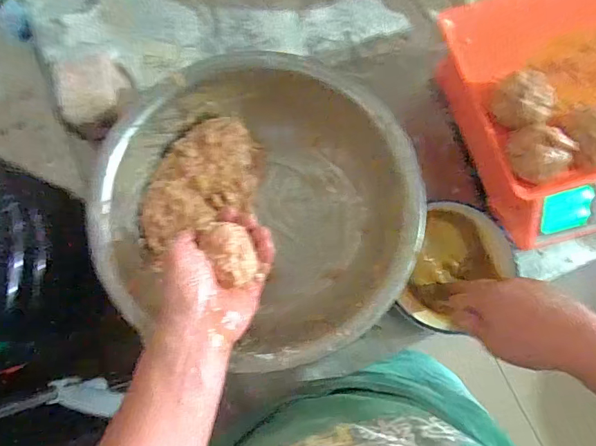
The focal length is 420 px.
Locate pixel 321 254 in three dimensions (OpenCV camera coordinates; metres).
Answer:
(0.031, 0.040, 0.538)

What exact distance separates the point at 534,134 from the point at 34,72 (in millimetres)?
723

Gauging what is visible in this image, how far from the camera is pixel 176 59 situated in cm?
61.6

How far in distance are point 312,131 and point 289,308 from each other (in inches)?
9.10

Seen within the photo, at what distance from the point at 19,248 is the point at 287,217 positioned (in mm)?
298

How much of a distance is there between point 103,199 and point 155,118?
0.392 feet

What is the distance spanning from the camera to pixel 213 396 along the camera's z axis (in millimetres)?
330

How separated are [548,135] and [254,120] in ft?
1.113

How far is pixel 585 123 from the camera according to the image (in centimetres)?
40.7

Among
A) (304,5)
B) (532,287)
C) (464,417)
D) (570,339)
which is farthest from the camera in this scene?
(304,5)

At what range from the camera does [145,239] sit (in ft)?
1.665

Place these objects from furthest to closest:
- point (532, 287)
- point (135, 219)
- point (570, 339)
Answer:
point (135, 219) > point (532, 287) > point (570, 339)

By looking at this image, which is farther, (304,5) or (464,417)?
(304,5)

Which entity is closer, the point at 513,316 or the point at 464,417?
the point at 513,316

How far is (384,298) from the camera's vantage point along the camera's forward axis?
1.425ft

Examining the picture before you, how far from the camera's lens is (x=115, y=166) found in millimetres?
476

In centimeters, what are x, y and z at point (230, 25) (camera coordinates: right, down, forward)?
(-10.2, -30.0, 63.7)

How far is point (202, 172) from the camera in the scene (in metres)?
0.519

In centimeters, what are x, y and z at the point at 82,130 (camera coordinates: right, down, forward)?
(-27.6, -11.8, 53.7)

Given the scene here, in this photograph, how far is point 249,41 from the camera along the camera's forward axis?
632 mm

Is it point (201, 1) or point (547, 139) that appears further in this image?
point (201, 1)

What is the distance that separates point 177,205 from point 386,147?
0.257 meters

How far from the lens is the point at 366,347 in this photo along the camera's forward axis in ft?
1.728
